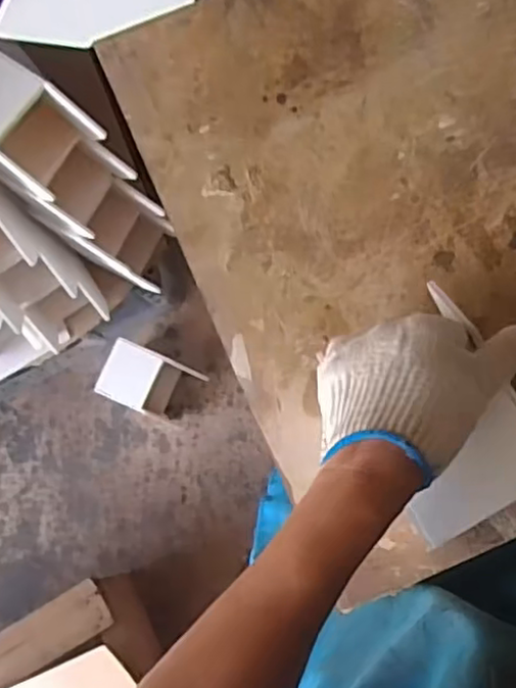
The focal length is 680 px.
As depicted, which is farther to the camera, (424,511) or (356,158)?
(356,158)

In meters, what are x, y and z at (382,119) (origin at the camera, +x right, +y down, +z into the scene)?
(0.098, -0.165, 0.539)

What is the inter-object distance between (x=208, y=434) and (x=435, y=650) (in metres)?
0.804

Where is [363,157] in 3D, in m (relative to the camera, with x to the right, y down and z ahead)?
(0.084, -0.137, 0.538)

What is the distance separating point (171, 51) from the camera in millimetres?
598

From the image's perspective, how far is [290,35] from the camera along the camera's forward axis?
0.574 m

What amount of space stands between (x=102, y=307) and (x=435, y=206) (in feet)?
2.144

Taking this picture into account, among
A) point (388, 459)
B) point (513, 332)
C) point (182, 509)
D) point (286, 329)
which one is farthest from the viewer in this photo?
point (182, 509)

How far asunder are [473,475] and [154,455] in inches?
34.27

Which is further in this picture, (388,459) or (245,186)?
(245,186)

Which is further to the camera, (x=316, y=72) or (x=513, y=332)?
(x=316, y=72)

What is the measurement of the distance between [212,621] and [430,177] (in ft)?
1.192

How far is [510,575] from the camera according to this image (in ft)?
1.497

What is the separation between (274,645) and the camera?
298mm

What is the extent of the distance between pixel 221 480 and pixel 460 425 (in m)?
0.851

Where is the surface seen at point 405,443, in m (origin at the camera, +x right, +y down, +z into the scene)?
(0.073, 0.050, 0.325)

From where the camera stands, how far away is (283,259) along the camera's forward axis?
0.536 meters

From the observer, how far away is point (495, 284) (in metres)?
0.489

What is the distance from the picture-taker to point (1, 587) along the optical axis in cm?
125.0

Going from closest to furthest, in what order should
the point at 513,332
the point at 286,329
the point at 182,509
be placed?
the point at 513,332 < the point at 286,329 < the point at 182,509

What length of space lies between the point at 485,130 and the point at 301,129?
0.139 m

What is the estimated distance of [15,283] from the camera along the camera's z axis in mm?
1051

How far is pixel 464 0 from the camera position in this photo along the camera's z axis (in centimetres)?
54.7
